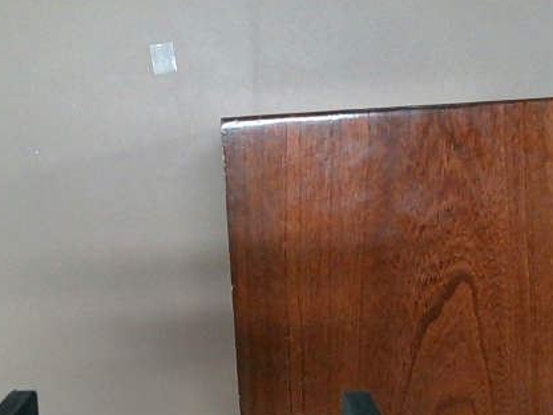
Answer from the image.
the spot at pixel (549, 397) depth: 37.8 centimetres
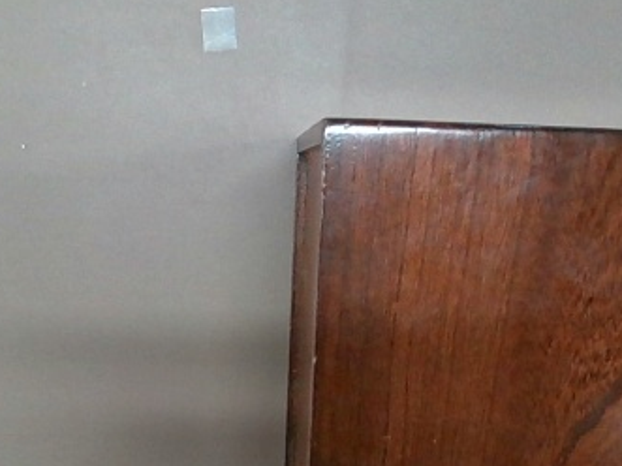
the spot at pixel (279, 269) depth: 55.0 centimetres
